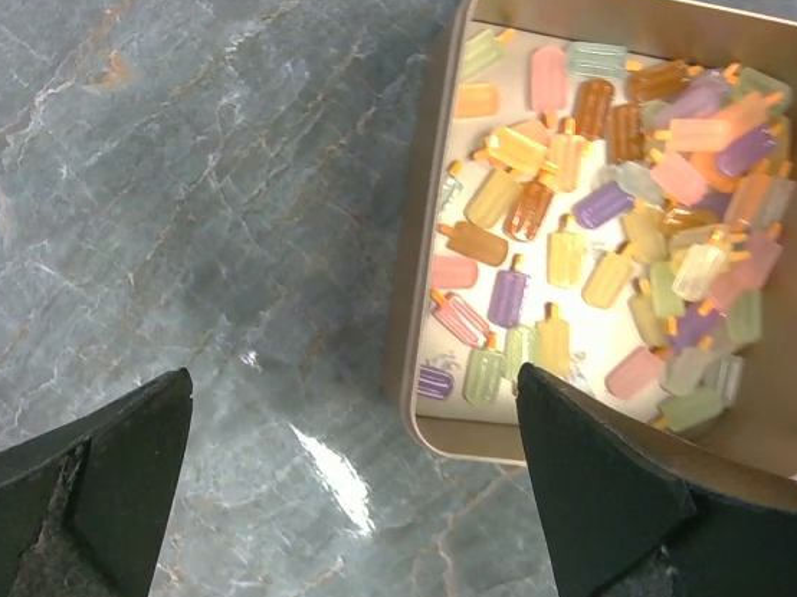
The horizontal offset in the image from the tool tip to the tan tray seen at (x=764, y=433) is 19.4 cm to the right.
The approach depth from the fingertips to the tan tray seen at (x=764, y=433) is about 4.3 cm.
